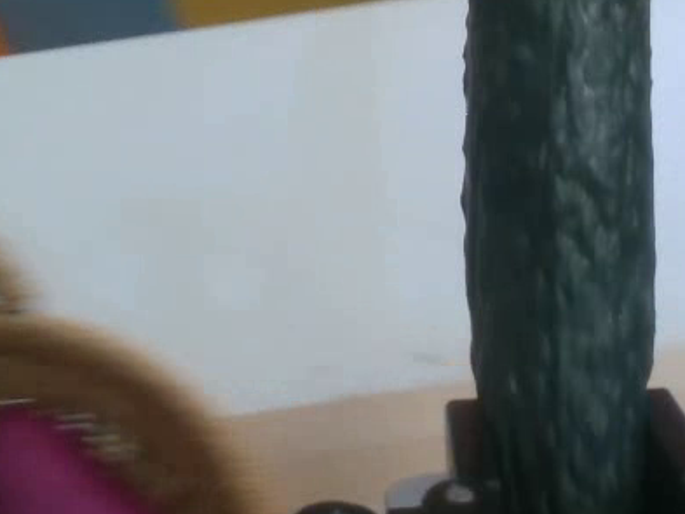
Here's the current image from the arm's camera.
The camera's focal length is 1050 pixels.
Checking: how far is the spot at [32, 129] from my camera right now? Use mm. The depth of the spot at [32, 129] is 595 mm.
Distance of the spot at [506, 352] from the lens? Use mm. Seen from the camera, the spot at [506, 352] lies at a depth of 158 mm.
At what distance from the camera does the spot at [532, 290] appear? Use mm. In camera coordinates, the spot at [532, 290] has a depth of 156 mm.
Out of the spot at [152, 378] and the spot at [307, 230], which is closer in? Of the spot at [152, 378] and the spot at [307, 230], the camera is closer to the spot at [152, 378].
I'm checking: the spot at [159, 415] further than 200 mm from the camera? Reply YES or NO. YES
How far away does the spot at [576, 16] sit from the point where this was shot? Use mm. Seen from the camera, the spot at [576, 16] lies at a depth of 155 mm.
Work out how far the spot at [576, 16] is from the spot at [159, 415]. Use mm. The distance of the spot at [576, 16] from the spot at [159, 415] is about 256 mm.
